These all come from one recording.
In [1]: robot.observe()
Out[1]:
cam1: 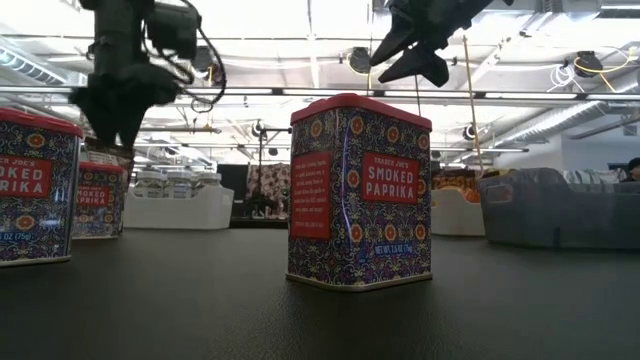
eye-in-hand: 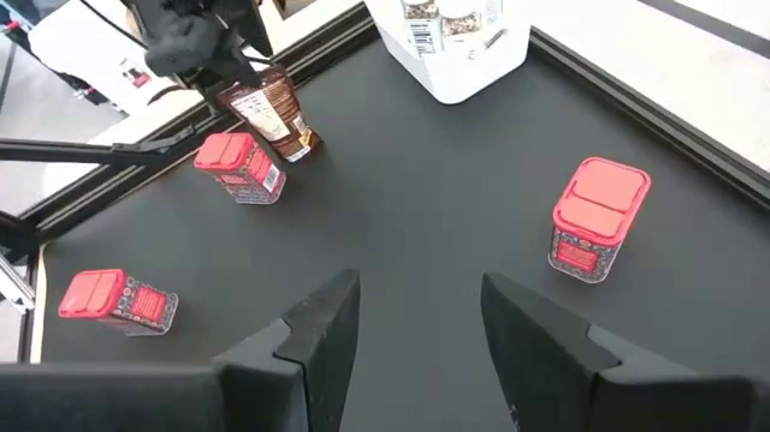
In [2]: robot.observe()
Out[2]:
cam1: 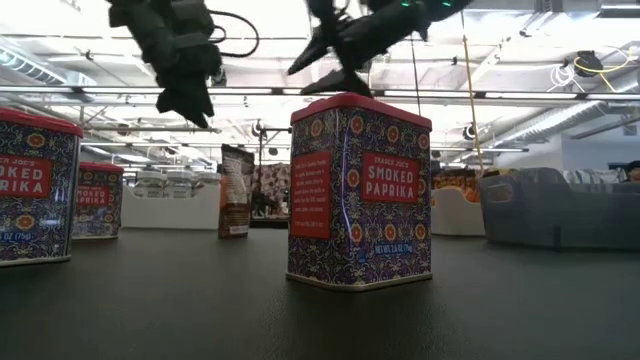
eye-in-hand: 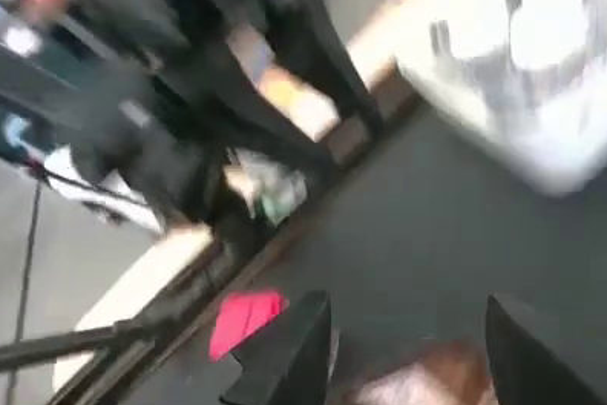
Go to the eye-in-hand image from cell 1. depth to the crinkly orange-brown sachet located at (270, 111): 440 mm.
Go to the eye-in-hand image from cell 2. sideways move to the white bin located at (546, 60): 105 mm right.
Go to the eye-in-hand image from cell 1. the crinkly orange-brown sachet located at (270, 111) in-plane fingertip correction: 143 mm left, then 14 mm up.
